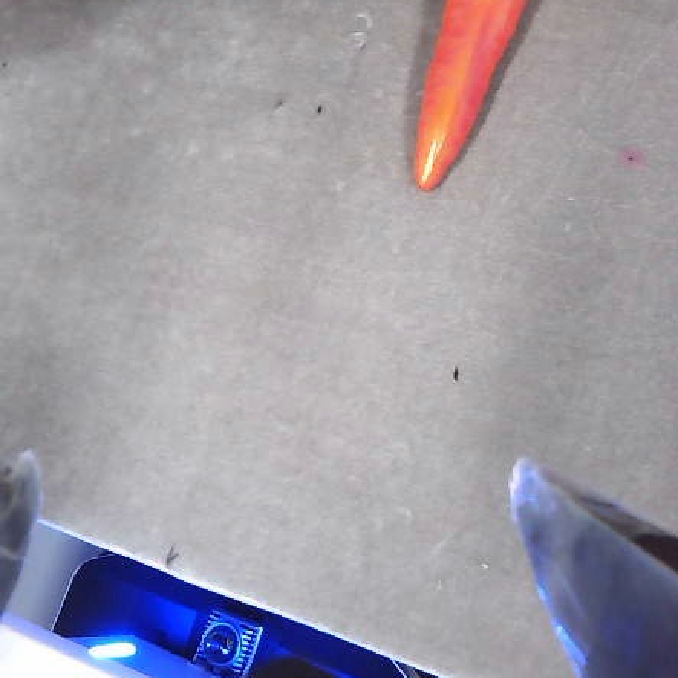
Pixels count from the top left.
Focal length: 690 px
Q: Is the carrot @ (481, 14) at a distance of less than 12 cm from the tips of the gripper fingers? (Y/N)
A: N
